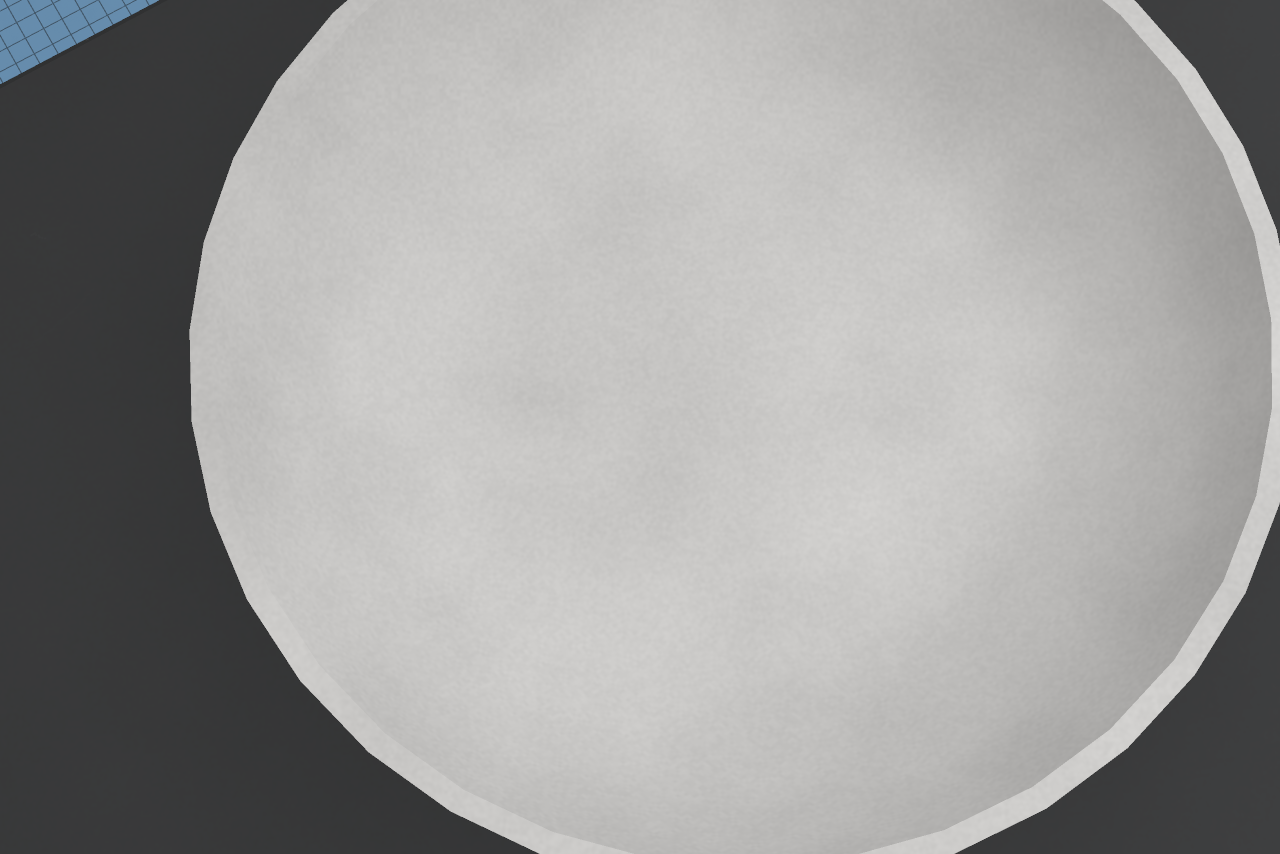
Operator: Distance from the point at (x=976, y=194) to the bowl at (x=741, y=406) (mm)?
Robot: Around 46 millimeters.
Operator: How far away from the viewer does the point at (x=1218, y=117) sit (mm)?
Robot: Around 257 millimeters.
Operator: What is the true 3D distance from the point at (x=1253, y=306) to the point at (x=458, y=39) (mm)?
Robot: Around 115 millimeters.
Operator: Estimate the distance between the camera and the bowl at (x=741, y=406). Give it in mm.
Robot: Around 271 millimeters.
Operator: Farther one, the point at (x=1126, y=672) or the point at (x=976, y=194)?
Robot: The point at (x=976, y=194).
